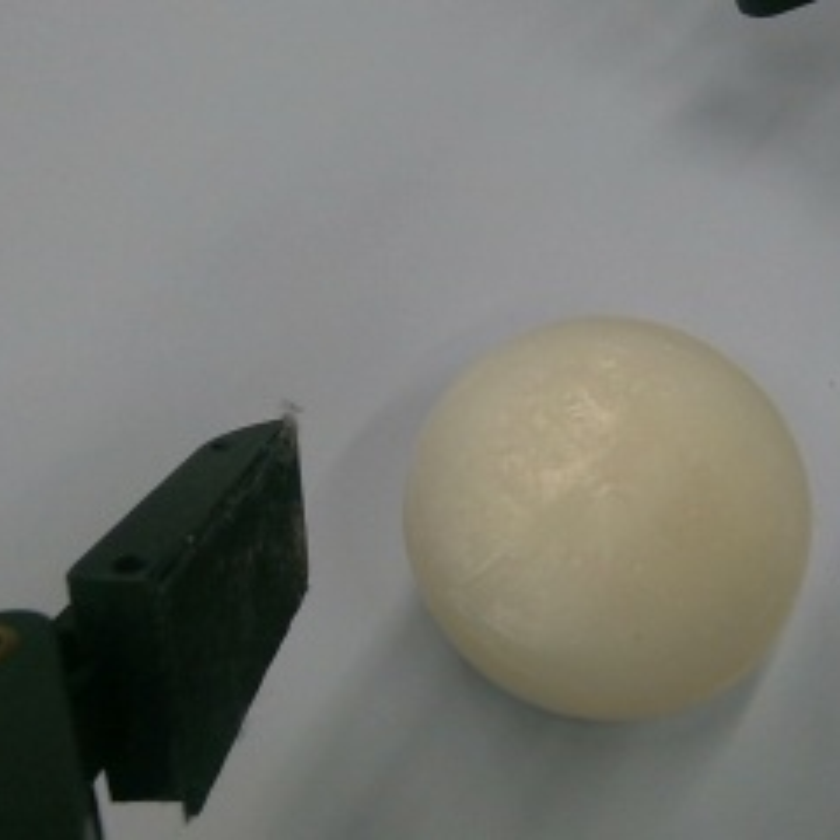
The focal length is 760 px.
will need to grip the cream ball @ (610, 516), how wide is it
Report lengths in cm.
around 6.1 cm
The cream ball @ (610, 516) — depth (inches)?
around 4.4 in
